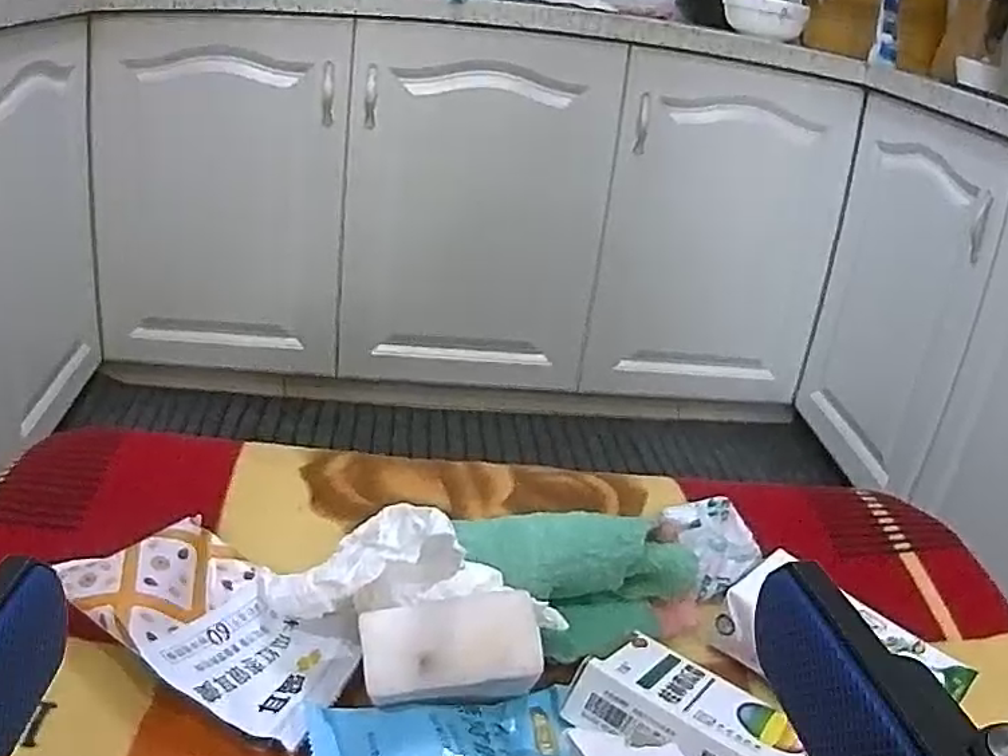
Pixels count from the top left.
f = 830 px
(1) So how long's the white sponge block seen at (477, 644)?
A. 55 millimeters
B. 91 millimeters
Solution: A
